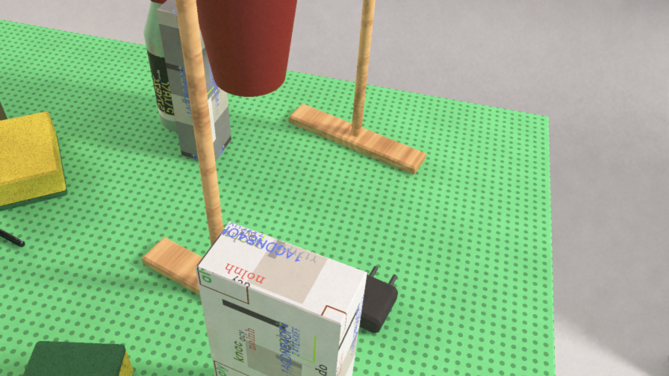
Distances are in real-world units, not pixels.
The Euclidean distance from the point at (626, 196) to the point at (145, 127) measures 148 cm.
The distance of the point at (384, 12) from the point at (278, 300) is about 221 cm.
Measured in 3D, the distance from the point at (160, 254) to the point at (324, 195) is 17 cm.
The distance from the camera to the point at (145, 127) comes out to 69 cm.
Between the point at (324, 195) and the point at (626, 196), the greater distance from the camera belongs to the point at (626, 196).
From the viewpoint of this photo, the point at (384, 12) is 239 cm away.
